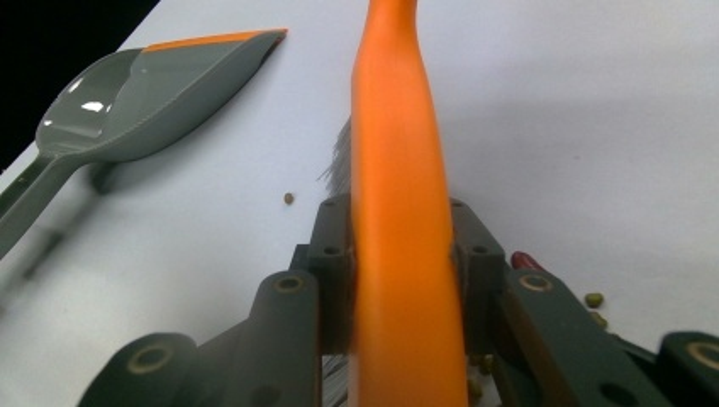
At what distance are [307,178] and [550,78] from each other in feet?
0.382

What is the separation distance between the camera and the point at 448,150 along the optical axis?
0.513 ft

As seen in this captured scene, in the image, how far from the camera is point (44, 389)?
17.8 centimetres

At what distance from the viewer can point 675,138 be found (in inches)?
4.81

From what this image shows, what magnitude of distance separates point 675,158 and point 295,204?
145mm

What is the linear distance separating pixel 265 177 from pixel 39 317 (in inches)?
6.14

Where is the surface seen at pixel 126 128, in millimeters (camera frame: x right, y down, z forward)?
(-183, -59, 288)

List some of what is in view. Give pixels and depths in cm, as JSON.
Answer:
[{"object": "orange handle", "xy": [395, 153], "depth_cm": 8.4}]

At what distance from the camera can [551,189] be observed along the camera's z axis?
0.426 ft

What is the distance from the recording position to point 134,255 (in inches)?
8.04

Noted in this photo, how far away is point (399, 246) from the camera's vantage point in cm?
7.9

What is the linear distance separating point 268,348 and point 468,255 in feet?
0.136

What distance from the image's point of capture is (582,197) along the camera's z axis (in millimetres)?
124

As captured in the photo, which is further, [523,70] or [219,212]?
[219,212]

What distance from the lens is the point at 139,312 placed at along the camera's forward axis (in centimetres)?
17.9

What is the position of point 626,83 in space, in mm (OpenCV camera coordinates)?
(102, -45, 139)

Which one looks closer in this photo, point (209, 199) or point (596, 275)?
point (596, 275)

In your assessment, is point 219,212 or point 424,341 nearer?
point 424,341
